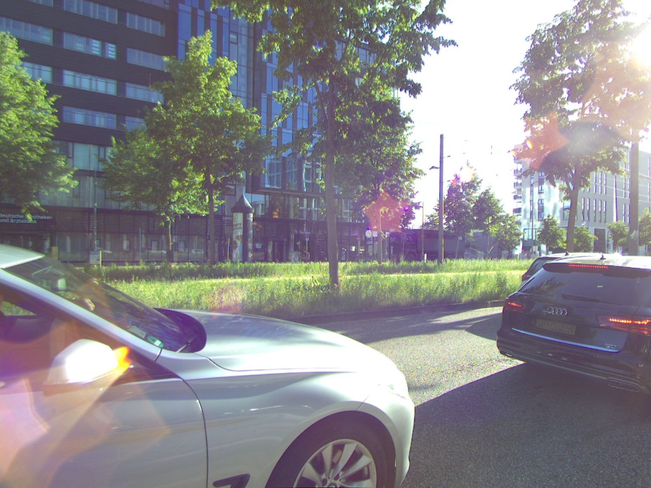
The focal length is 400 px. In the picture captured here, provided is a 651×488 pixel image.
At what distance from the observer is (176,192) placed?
26352 mm

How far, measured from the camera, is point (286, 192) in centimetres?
4876

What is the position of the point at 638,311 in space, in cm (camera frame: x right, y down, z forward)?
(294, 61, 376)

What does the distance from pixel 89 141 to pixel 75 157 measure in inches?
76.1

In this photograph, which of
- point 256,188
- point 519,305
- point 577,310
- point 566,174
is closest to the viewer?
point 577,310

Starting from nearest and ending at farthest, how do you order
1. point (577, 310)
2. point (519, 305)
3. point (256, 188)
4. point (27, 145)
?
point (577, 310), point (519, 305), point (27, 145), point (256, 188)

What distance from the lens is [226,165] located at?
19.1 metres

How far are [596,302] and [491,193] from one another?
1045 inches

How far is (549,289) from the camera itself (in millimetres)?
4328

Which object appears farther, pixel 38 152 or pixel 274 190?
pixel 274 190

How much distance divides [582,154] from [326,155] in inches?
450

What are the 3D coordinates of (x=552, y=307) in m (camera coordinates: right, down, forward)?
(2.40, 0.64, 4.22)

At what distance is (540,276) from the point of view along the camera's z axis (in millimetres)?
4638

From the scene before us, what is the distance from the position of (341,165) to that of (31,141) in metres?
17.6

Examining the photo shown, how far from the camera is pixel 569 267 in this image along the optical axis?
4.49 m

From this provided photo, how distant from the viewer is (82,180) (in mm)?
38158

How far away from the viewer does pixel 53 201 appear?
3687 cm

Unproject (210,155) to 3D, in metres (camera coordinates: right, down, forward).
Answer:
(-5.12, -3.82, 17.93)

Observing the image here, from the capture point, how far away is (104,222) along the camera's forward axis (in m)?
39.0

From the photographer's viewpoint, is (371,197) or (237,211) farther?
(237,211)

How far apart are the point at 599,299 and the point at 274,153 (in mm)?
6920

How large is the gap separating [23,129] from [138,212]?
18.0m

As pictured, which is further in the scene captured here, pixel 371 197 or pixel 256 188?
pixel 256 188
